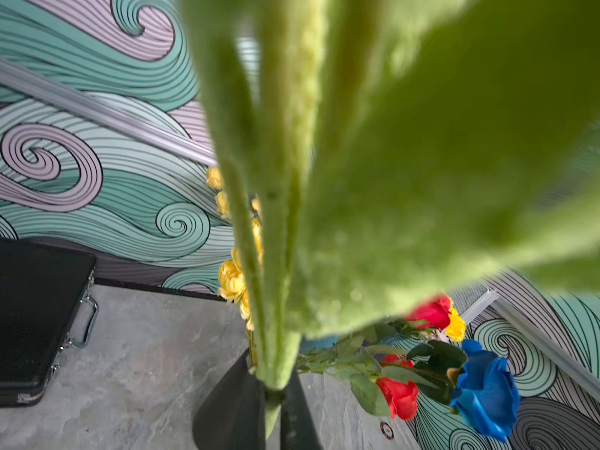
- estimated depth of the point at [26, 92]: 0.378 m
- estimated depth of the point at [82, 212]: 0.518 m
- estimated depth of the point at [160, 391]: 0.472 m
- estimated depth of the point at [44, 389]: 0.356 m
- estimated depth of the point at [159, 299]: 0.630 m
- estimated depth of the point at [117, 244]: 0.582 m
